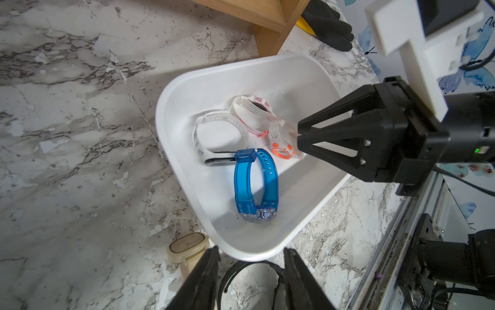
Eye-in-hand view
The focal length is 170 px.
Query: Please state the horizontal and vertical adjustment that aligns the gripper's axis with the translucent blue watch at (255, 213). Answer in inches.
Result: right by 0.2 in; down by 1.5 in
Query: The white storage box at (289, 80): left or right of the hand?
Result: right
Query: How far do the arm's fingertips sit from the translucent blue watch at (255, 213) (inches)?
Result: 3.1 in
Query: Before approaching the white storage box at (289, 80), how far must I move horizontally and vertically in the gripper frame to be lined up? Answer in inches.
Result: right by 2.4 in; up by 2.7 in
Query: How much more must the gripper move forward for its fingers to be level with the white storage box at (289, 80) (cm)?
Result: 21.9 cm
